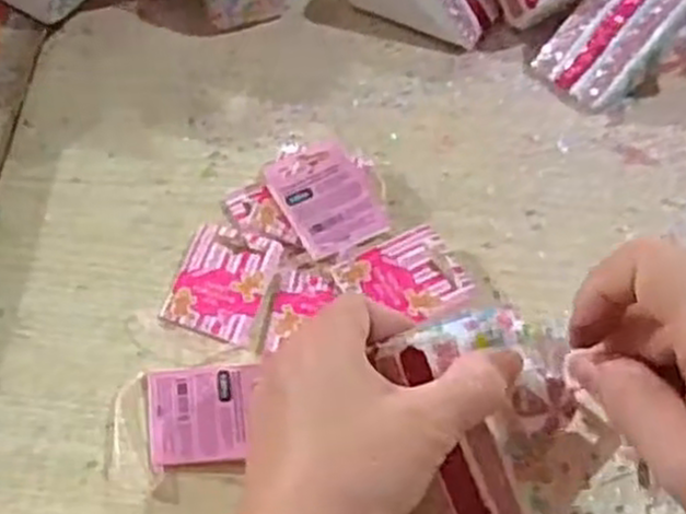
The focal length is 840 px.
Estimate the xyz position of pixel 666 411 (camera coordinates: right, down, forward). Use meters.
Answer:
(0.101, 0.050, 0.295)

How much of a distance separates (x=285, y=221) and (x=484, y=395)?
157mm

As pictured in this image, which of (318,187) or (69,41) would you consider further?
(69,41)

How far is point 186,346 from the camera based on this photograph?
1.317 ft

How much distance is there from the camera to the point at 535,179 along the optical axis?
48.3 centimetres

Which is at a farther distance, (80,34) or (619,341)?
(80,34)

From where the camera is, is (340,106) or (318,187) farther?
(340,106)

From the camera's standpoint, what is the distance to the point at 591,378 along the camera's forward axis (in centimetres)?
32.2

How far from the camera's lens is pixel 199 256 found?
0.424 m

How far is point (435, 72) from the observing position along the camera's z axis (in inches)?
20.55

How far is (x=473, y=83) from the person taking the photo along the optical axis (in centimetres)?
51.9

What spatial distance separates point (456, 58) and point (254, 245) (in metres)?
0.189

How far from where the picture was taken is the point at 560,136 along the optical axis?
0.501m

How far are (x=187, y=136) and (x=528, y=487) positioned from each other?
26.2 centimetres

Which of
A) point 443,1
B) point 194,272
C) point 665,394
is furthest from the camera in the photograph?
point 443,1

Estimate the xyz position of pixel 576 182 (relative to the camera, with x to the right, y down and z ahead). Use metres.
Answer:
(0.121, -0.040, 0.485)

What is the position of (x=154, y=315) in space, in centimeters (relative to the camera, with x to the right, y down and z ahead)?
(-9.4, 2.9, 40.7)

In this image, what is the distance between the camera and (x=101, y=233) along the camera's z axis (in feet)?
1.421

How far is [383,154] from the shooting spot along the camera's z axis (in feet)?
1.585

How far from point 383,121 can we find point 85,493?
26.8 centimetres

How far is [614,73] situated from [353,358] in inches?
10.66

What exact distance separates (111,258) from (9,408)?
0.313ft

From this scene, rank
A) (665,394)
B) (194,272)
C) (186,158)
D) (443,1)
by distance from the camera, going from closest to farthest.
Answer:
(665,394) < (194,272) < (186,158) < (443,1)
